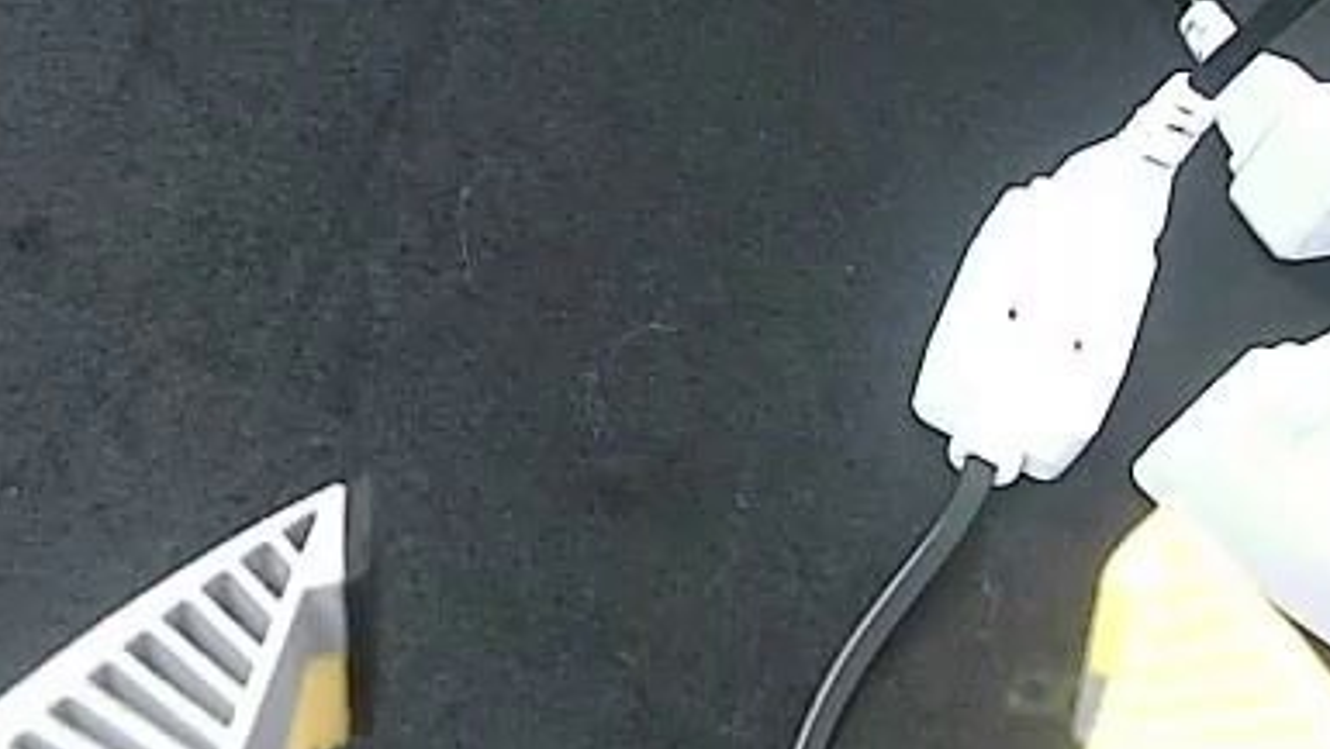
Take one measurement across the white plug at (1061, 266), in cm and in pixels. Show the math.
Physical size ~ 2.9 cm
Edge pixels: (979, 234), (1146, 301)
Size in pixels = sqrt((1146 - 979)**2 + (301 - 234)**2) = 180 px
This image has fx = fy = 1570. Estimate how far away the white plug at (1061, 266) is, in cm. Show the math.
Distance from the camera = focal length * physical size / size in pixels = 1570 * 2.9 / 180 = 25.3 cm
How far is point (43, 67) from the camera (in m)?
0.29
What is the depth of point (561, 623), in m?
0.24
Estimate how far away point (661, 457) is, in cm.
25.8
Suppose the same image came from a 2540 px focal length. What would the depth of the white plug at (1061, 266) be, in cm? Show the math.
Distance from the camera = focal length * physical size / size in pixels = 2540 * 2.9 / 180 = 40.9 cm
